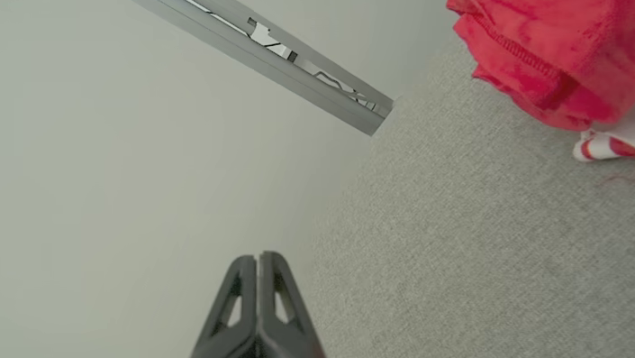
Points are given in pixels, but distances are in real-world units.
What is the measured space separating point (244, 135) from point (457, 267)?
1.796 feet

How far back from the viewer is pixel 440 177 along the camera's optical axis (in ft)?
0.985

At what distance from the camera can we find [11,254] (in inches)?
30.62

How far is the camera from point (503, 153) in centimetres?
26.1

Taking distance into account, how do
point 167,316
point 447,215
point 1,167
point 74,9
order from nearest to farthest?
1. point 447,215
2. point 74,9
3. point 1,167
4. point 167,316

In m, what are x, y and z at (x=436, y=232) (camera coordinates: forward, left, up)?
(0.274, -0.069, -0.032)

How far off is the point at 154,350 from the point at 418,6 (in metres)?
0.845

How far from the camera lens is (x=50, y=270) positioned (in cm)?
80.6

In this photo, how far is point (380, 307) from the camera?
282 mm

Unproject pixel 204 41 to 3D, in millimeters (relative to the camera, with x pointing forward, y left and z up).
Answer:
(672, 173, 205)

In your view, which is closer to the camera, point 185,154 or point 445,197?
point 445,197

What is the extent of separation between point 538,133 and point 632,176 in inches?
2.41

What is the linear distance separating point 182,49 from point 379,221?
475 millimetres

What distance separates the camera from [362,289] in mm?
310

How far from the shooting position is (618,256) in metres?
0.179

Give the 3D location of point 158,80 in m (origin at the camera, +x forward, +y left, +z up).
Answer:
(0.687, 0.250, 0.155)

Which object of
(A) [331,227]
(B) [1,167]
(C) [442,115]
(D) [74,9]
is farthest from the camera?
(B) [1,167]

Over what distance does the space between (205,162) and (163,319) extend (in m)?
0.383

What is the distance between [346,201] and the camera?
41.6 cm

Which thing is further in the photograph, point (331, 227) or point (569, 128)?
point (331, 227)

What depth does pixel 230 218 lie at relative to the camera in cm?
80.5

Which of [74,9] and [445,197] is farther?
[74,9]

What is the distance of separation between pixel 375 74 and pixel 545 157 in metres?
0.517
